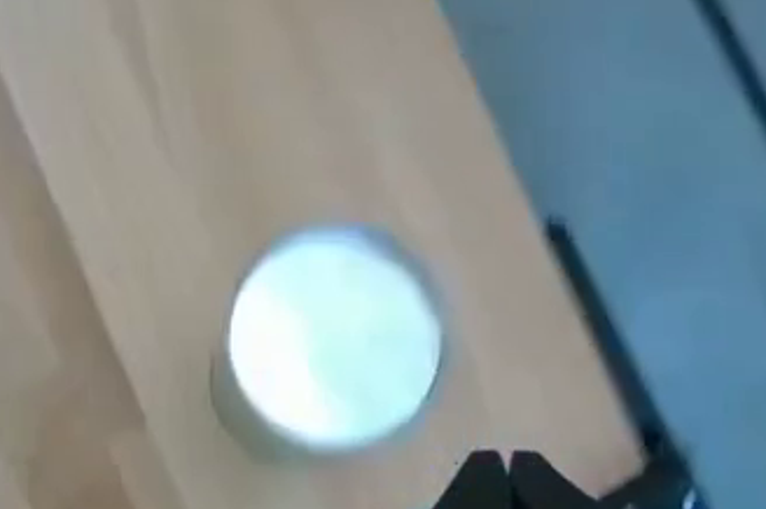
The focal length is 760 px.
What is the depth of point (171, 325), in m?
0.307
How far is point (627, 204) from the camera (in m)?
1.619
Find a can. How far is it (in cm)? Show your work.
Pixel: (335, 337)
Edge pixels: (315, 226), (336, 454)
Span in pixels = √((336 - 315)² + (454 - 226)²) = 229 px
Physical span ≈ 6.8 cm
Distance from the camera = focal length × physical span / span in pixels = 760 × 6.8 / 229 = 22.6 cm
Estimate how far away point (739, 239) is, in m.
1.688
